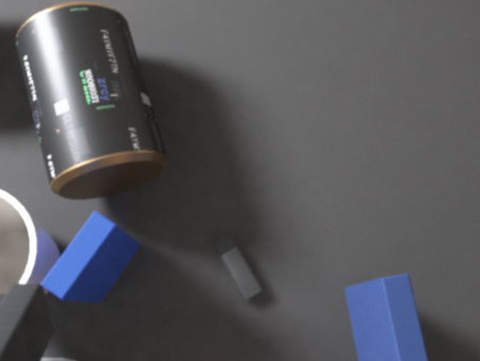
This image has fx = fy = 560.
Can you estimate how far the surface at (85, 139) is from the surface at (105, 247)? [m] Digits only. 0.06
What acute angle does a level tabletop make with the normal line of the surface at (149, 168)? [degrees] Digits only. 0
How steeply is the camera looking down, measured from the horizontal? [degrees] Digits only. 76
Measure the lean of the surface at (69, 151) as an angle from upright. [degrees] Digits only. 66
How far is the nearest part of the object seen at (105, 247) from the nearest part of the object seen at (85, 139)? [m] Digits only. 0.03
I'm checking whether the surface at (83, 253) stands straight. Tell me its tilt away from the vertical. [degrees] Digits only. 90
